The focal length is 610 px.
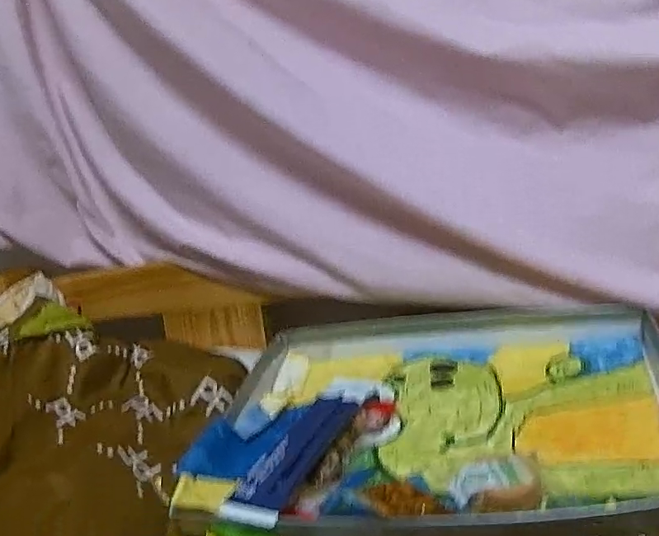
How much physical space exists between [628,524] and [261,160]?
449 millimetres

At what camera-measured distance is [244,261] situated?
0.60 metres

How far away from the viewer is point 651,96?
0.51 meters

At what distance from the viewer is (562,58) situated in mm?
510

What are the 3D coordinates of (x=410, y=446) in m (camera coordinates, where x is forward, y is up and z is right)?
(0.444, -0.132, 0.060)

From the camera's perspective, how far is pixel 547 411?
1.447 feet

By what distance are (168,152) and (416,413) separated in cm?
36.2

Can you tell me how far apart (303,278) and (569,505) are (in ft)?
1.08

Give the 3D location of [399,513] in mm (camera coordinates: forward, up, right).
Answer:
(342, -144, 41)

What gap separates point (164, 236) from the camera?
63.8 cm

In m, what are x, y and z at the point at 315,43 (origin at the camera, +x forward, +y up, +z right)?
(0.593, 0.227, -0.017)

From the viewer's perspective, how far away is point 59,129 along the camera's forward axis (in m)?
0.68

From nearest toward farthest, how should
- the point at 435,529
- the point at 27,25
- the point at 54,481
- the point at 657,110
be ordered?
the point at 435,529
the point at 54,481
the point at 657,110
the point at 27,25

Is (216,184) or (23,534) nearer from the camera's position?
(23,534)

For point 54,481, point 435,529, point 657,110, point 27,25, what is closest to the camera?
point 435,529

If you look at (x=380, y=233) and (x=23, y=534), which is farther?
(x=380, y=233)

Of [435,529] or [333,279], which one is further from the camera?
[333,279]

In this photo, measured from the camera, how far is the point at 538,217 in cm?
52.5

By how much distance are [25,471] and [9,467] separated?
0.056 ft

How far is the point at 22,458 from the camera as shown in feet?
1.39

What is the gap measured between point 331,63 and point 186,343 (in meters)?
0.33

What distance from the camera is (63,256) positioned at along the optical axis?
0.71 m

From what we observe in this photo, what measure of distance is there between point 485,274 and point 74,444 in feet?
1.23
